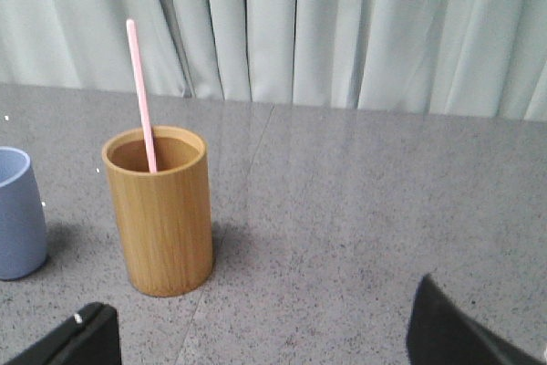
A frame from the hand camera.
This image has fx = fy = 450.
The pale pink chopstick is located 11.4 in from the end effector's fingertips.
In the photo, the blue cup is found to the left of the gripper.
